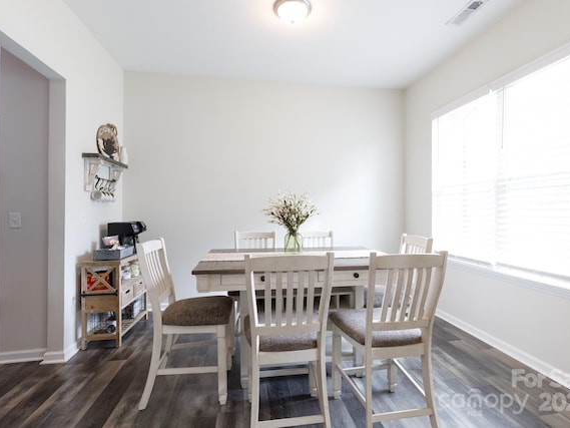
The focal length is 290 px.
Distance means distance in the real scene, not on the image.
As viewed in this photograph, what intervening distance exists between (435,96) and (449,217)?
54.0 inches

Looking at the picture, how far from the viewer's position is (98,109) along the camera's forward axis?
9.46ft

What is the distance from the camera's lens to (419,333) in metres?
1.56

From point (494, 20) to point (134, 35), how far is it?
316 cm

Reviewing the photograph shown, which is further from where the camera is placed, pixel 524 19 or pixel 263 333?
pixel 524 19

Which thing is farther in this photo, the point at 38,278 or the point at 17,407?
the point at 38,278

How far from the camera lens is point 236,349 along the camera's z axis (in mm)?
2603

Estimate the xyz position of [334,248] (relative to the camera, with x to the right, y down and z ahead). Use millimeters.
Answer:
(486, 334, 2852)

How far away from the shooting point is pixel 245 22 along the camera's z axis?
2.50m

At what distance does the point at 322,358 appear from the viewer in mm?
1511

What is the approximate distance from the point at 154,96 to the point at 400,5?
106 inches

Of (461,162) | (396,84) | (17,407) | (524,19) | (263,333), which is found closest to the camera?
(263,333)

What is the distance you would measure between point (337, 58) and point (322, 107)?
27.4 inches

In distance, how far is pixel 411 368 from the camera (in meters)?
2.18

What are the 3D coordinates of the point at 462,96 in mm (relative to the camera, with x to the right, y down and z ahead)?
(1765, -1163, 2851)

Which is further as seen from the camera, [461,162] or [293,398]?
[461,162]

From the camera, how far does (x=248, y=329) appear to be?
5.63 ft

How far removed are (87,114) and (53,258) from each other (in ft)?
4.20

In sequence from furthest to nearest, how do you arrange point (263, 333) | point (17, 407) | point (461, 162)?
point (461, 162), point (17, 407), point (263, 333)

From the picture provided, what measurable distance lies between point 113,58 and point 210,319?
298 cm

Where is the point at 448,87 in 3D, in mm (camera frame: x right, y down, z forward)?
(1742, -1341, 3060)

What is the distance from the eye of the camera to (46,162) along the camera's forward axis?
2.37 m

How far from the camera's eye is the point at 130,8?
7.75ft
